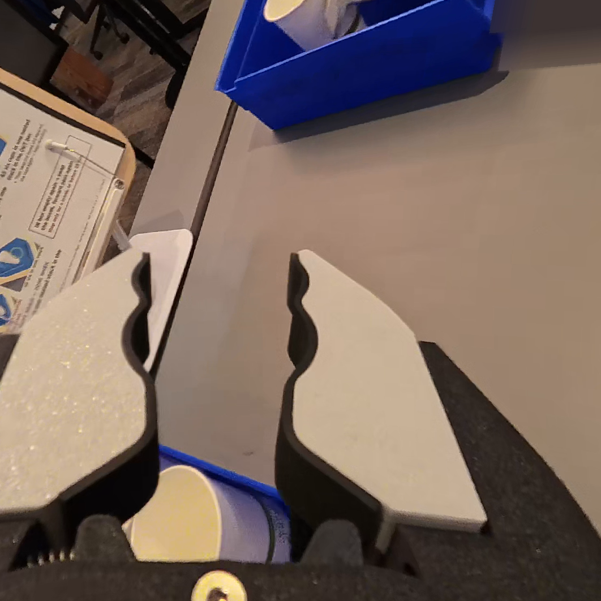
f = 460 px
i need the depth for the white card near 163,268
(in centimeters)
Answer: 62.8cm
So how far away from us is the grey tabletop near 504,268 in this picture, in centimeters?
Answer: 38.8cm
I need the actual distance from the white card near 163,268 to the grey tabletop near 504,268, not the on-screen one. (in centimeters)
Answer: 42.8cm
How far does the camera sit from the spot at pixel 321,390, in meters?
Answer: 0.084m
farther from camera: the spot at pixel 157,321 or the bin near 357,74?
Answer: the spot at pixel 157,321
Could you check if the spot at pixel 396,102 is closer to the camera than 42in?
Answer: yes
